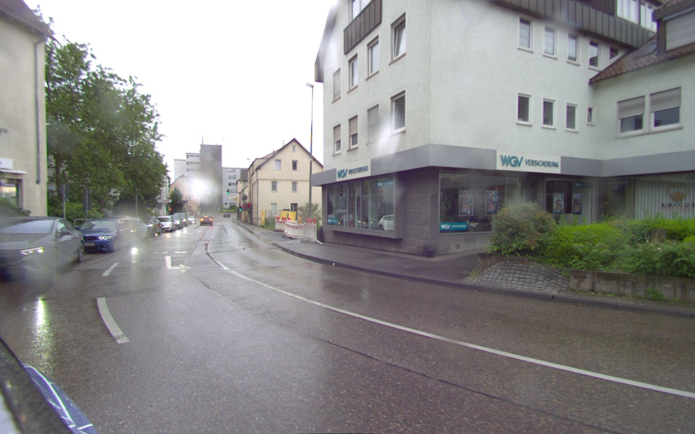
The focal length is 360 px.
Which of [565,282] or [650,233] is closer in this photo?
[565,282]

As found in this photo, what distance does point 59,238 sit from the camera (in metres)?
10.0

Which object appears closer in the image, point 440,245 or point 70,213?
point 440,245

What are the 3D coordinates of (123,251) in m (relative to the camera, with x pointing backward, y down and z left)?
(-16.53, 1.60, 10.03)

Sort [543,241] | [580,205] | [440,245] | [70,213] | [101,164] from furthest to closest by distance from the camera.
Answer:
1. [101,164]
2. [70,213]
3. [580,205]
4. [440,245]
5. [543,241]

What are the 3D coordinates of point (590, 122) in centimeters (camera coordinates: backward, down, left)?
(-1569, -394, -1080)

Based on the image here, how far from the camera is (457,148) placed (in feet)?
37.3

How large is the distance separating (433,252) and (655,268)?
6038 millimetres

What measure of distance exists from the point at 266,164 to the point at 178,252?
1293 inches

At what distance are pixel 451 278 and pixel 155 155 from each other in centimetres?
3098

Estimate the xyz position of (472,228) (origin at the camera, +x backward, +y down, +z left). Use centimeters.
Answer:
(-1328, 46, -480)

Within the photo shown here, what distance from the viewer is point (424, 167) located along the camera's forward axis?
38.0ft

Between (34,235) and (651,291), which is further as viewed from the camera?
(34,235)

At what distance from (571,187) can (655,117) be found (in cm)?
469

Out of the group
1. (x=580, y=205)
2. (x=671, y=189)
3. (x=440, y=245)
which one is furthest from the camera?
(x=580, y=205)

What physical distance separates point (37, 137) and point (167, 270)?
16432 millimetres

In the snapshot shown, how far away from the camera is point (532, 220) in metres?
8.44

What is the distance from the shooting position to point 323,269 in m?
11.4

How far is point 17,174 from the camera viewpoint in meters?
18.9

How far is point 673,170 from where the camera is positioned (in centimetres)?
1263

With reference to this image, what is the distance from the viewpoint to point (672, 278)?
6389 millimetres

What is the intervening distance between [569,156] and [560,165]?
2.27 meters

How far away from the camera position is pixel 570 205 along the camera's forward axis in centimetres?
1711
